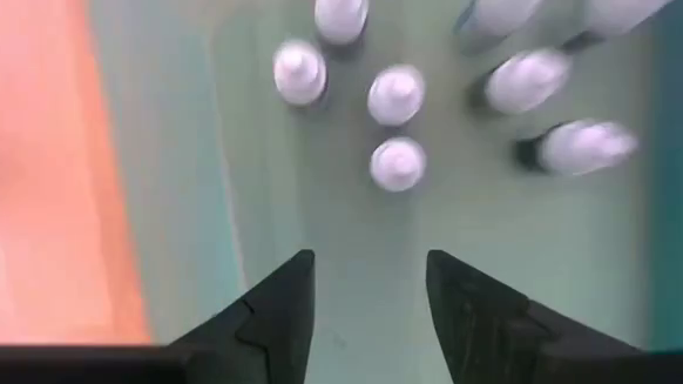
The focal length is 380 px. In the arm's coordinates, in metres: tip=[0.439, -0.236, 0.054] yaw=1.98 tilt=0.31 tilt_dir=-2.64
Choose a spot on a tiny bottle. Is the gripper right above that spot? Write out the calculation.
Tiny bottle: at (397, 161)
Spot straight below the gripper: (354, 243)
Error right in the picture ~ 0.012 m
Error up in the picture ~ 0.033 m
Picture right, in the arm's axes = (cos(yaw), sin(yaw)) = (cos(1.98), sin(1.98)) = (-0.398, 0.917)
Picture up, in the arm's axes = (-sin(yaw), cos(yaw)) = (-0.917, -0.398)
Move = error right * picture right + error up * picture up = 0.012 * (-0.398, 0.917) + 0.033 * (-0.917, -0.398) = (-0.035, -0.002) m
Goal = tip + move = (0.439, -0.236) + (-0.035, -0.002) = (0.404, -0.238) m
Distance to move = sqrt((-0.035)**2 + (-0.002)**2) = 0.035 m
Lined up (within 0.02 m)? 0.035 >= 0.02, so no
